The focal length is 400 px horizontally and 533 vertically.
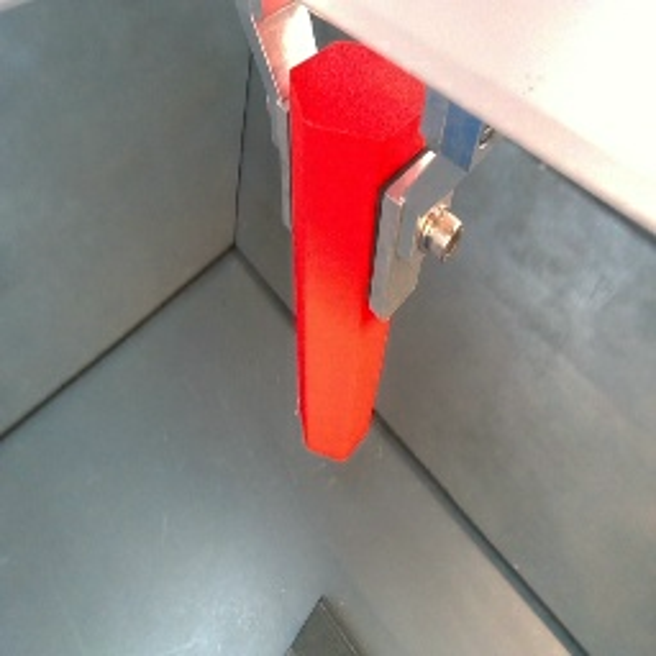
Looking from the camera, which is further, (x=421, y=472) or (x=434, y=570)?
(x=421, y=472)

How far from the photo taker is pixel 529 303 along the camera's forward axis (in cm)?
30.3

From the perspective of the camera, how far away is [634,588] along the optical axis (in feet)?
0.90

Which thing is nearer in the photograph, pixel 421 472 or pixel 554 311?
pixel 554 311

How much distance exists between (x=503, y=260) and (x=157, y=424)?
303mm

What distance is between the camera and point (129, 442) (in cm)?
33.7

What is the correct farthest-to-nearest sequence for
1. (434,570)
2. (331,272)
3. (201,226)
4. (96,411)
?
1. (201,226)
2. (96,411)
3. (434,570)
4. (331,272)

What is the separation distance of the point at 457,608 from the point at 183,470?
23.1 cm

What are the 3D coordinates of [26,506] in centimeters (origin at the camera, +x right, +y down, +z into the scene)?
(-22.8, 10.2, 30.8)

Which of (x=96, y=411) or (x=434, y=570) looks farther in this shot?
(x=96, y=411)

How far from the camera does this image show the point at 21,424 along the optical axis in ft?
1.10

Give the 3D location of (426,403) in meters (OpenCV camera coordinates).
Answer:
(0.089, 0.046, 0.335)

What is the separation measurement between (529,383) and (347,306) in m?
0.21

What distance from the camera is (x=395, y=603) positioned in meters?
0.30

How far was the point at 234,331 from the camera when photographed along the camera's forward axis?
1.283 feet

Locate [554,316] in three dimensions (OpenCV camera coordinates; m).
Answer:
(0.174, -0.008, 0.295)

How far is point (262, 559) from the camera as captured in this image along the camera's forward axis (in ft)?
1.00

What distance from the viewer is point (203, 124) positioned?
1.295 ft

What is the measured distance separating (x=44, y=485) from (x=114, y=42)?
0.28 metres

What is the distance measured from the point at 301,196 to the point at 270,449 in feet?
0.76

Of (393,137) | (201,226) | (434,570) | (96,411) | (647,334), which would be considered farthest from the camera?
(201,226)

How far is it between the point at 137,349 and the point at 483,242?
313 mm

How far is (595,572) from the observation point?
0.28 m
